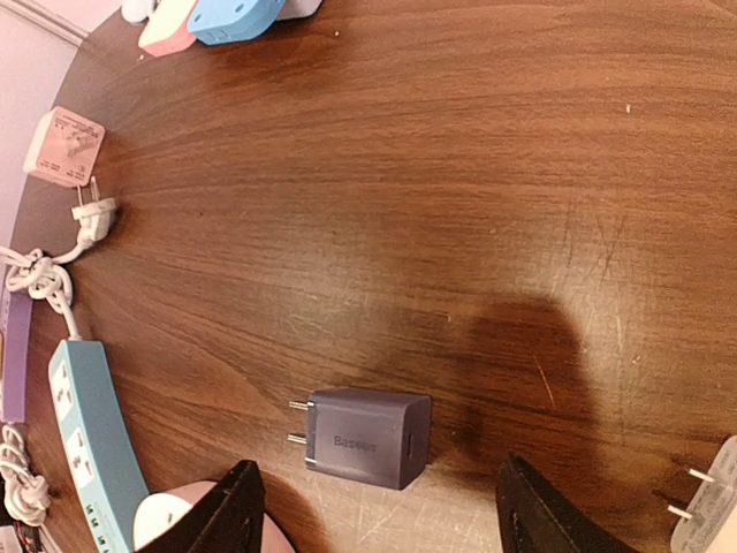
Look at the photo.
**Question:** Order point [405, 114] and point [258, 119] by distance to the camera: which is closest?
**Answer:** point [405, 114]

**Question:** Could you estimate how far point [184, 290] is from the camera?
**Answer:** 0.195 m

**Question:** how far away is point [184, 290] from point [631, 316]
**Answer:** 0.206 m

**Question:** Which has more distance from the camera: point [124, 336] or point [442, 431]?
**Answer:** point [124, 336]

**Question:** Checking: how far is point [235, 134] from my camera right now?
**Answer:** 0.200 m

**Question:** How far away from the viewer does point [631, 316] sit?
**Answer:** 0.107 m

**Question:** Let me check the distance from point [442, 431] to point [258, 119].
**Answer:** 0.176 m

